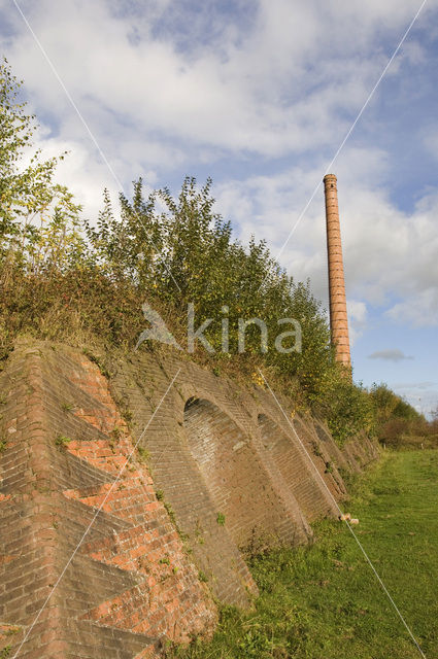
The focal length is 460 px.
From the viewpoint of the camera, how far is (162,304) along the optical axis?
9.23 metres

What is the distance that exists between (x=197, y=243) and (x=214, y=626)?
25.8ft

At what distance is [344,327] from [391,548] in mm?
21652

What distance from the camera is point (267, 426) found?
12.3 meters

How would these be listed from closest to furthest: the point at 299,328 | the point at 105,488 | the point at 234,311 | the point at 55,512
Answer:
the point at 55,512 → the point at 105,488 → the point at 234,311 → the point at 299,328

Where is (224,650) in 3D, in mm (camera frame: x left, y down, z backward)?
(-52, 3212, -4586)

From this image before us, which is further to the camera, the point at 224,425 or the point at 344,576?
the point at 224,425

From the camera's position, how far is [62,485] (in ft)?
13.3

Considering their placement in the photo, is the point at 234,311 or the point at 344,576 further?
the point at 234,311

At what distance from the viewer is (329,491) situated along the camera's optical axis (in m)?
13.9

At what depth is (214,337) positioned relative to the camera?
10.6m

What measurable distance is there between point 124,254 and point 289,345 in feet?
27.1

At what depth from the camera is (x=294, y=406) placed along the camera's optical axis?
15.7 m

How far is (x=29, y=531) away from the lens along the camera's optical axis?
361 centimetres

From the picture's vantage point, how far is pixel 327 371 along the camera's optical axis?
59.9 feet

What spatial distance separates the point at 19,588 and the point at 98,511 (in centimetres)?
107

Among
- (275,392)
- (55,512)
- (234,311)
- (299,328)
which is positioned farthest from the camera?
(299,328)

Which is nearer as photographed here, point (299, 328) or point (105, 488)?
point (105, 488)

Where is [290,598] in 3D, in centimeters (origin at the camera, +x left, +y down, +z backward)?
(-102, 386, -656)

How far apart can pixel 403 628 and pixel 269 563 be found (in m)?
3.09

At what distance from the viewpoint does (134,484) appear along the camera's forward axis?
5129mm

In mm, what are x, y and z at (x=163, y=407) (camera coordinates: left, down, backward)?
(833, 1165, -6859)

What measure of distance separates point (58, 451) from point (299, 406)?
13.0 meters
